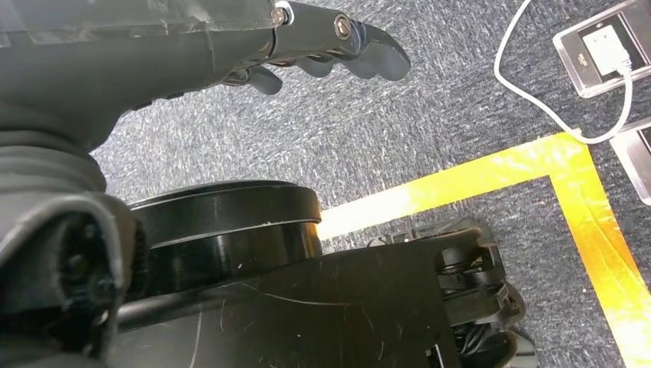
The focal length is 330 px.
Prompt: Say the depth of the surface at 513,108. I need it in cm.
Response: 55.2 centimetres, roughly.

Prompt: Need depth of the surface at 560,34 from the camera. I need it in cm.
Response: Estimated at 52.3 centimetres.

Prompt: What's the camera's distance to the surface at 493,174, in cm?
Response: Estimated at 56.3 centimetres.

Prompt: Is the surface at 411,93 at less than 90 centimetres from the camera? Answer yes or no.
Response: Yes.

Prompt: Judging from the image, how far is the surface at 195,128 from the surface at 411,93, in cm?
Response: approx 68.1 centimetres

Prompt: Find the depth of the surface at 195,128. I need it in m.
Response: The surface at 195,128 sits about 1.023 metres away.

